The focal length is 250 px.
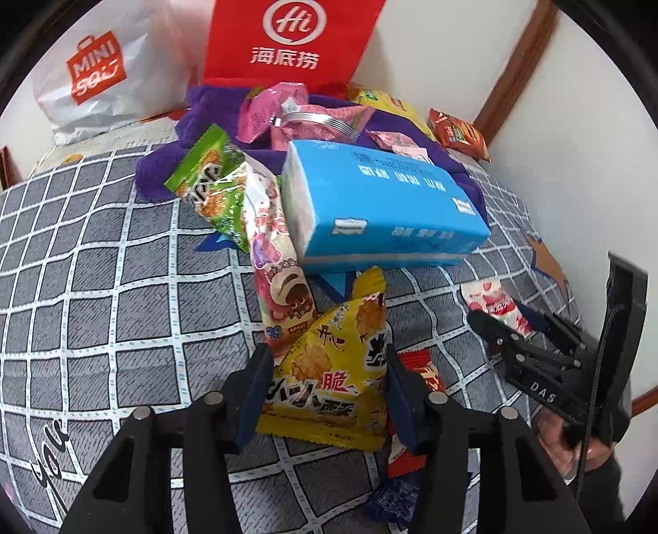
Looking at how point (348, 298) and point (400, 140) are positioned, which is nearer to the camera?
point (348, 298)

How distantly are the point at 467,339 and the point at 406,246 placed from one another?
9.1 centimetres

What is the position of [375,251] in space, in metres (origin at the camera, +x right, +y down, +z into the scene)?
(0.032, -0.022, 0.159)

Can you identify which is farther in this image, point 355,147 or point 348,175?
point 355,147

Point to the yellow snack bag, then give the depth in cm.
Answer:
[329,370], 9.9 cm

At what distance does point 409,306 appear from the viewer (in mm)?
175

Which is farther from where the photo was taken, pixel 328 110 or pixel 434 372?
pixel 328 110

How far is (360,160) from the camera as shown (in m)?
0.15

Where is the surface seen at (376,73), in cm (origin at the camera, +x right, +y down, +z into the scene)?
(10.8, -44.5, 38.1)

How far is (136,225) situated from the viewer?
147 mm

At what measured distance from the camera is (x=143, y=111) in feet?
0.71

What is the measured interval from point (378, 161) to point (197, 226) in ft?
0.45

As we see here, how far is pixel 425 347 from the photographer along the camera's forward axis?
0.16 m

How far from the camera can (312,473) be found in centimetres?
10.1

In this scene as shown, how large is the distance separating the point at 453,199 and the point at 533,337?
17.8 cm

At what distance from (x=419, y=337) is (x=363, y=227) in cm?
8.7

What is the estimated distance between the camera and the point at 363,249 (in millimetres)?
152

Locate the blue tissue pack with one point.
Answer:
[383, 210]

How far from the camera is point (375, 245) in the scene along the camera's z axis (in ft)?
0.50
